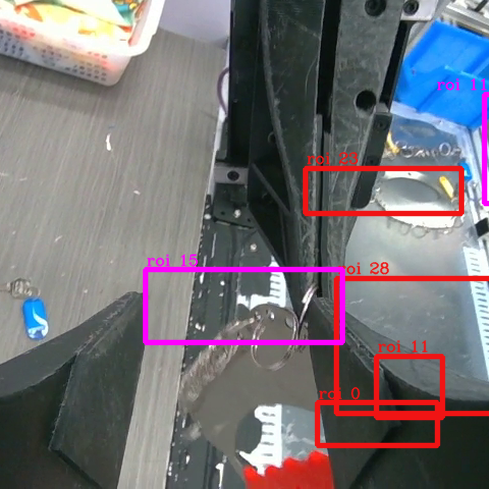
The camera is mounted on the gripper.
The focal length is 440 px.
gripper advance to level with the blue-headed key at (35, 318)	170 millimetres.
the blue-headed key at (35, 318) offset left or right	217 millimetres left.
